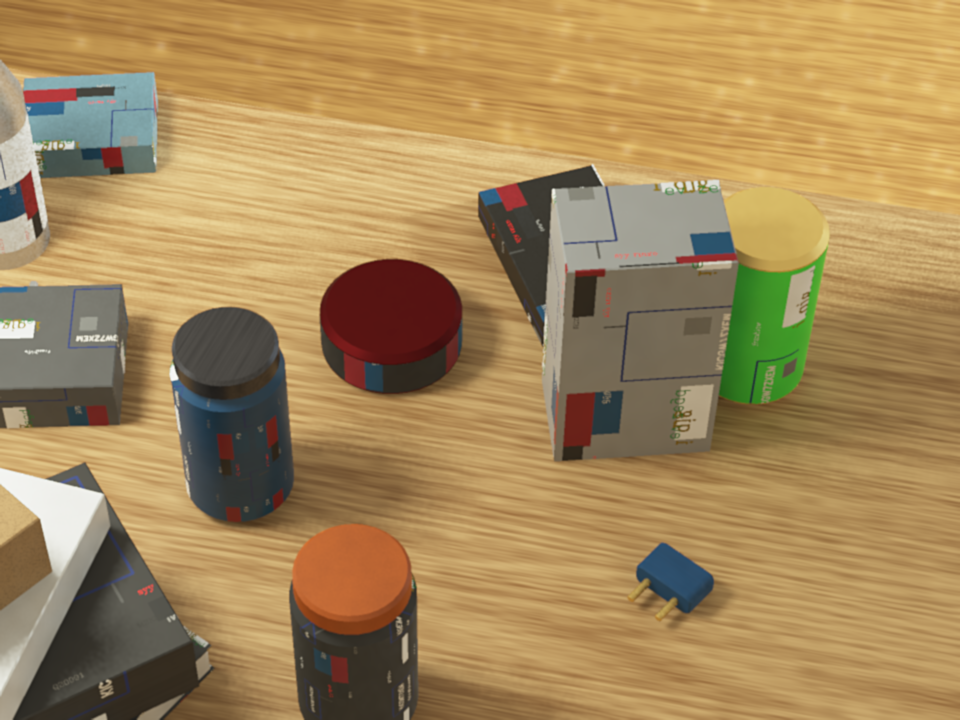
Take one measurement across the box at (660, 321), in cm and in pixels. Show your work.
Physical span ≈ 10.6 cm
Opposite edges: (545, 315), (728, 326)
Span in the image = √((728 - 545)² + (326 - 315)²) = 183 px
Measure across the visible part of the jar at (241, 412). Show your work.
Physical span ≈ 6.0 cm
Opposite edges: (177, 422), (288, 406)
Span in the image = √((288 - 177)² + (422 - 406)²) = 112 px
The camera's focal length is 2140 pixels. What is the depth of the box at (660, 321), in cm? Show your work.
Depth = focal length × physical span / span in the image = 2140 × 10.6 / 183 = 124.0 cm
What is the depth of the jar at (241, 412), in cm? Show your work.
Depth = focal length × physical span / span in the image = 2140 × 6.0 / 112 = 114.6 cm
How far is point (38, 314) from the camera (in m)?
1.26
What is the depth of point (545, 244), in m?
1.32
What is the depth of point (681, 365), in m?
1.18
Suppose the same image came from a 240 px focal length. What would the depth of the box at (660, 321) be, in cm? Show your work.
Depth = focal length × physical span / span in the image = 240 × 10.6 / 183 = 13.9 cm
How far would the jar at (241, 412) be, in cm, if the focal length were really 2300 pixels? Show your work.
Depth = focal length × physical span / span in the image = 2300 × 6.0 / 112 = 123.2 cm
